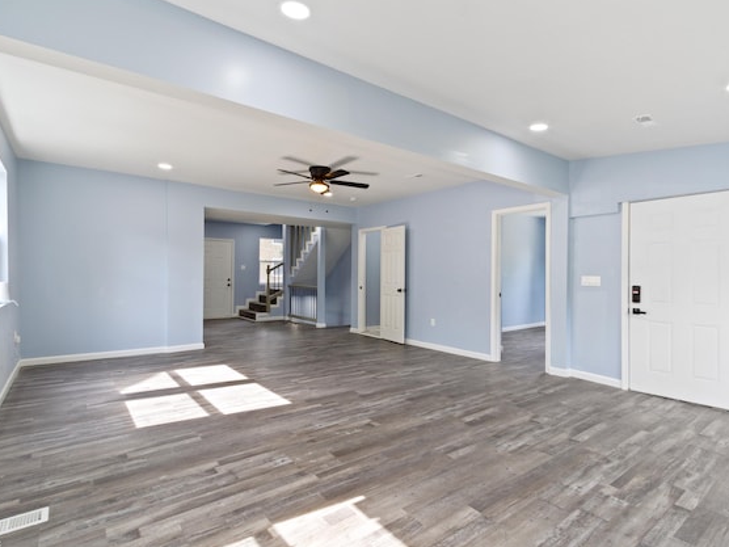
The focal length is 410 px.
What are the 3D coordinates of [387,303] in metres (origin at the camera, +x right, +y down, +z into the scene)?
(0.45, 0.57, 7.81)

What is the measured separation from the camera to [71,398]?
418 centimetres

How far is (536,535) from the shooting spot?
6.60 ft

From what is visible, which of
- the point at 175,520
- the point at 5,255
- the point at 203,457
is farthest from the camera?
the point at 5,255

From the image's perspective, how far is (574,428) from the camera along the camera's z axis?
3.40 meters

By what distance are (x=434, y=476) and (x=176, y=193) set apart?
581 cm

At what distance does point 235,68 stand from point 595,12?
6.70 ft

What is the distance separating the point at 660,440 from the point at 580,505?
146 cm

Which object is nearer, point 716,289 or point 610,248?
point 716,289

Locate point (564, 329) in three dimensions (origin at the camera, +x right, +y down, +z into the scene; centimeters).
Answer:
(256, 72, 514)

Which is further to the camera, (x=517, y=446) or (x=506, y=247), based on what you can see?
(x=506, y=247)

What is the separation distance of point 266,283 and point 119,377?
681 centimetres

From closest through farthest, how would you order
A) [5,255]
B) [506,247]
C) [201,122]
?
[201,122] < [5,255] < [506,247]

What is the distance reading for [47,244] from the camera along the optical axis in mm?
5677

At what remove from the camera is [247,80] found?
253 centimetres

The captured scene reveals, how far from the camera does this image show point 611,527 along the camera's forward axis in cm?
207

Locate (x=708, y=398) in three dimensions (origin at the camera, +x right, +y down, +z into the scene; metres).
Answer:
(3.50, 1.27, 4.03)

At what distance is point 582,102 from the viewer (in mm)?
3292

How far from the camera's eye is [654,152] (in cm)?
438

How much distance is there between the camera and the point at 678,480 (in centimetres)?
254

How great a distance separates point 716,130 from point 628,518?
3.54 meters

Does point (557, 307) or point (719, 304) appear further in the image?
point (557, 307)

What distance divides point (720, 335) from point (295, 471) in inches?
167
